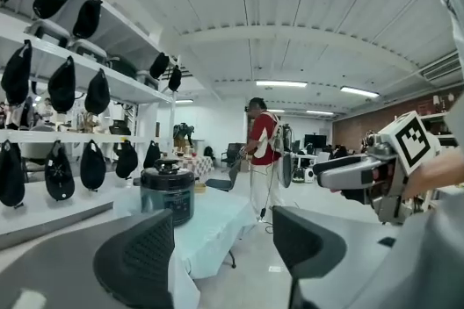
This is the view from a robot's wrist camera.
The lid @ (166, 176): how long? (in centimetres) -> ~22.5 cm.
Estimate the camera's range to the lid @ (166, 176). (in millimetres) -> ~514 mm.
